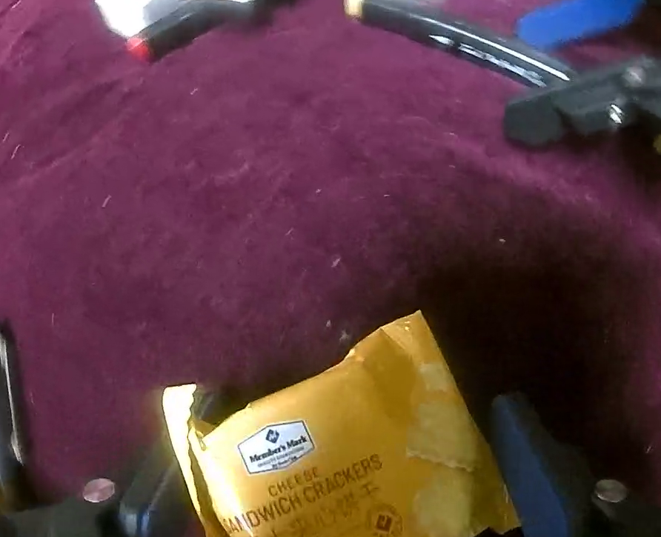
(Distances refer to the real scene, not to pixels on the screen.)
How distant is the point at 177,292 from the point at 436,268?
8.5 cm

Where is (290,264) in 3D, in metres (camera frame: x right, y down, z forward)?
(-0.013, -0.001, 0.146)

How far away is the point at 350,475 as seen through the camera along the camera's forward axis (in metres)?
0.09

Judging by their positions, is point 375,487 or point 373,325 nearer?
point 375,487

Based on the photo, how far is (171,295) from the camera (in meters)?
0.15

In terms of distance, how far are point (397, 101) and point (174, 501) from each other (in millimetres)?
154

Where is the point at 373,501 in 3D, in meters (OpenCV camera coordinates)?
(0.009, 0.052, 0.092)

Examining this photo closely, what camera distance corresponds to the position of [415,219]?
0.487ft

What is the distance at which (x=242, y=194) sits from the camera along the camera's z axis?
15.8cm

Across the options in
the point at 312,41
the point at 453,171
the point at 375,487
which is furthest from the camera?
the point at 312,41

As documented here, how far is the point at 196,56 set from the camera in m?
0.19

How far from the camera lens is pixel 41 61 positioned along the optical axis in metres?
0.21

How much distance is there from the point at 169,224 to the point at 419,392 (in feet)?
0.35

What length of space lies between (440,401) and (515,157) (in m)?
0.10

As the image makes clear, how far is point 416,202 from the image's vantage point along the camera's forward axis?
0.15 m

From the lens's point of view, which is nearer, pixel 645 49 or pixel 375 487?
pixel 375 487

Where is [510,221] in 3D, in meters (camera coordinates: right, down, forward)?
(0.061, -0.016, 0.145)

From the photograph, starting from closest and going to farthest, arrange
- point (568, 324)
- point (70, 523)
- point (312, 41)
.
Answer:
1. point (70, 523)
2. point (568, 324)
3. point (312, 41)

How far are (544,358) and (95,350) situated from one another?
0.15 meters

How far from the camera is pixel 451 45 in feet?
0.56

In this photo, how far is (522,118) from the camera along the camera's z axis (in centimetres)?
13.5

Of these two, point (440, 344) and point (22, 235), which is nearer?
point (440, 344)

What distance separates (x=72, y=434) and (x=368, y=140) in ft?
0.49
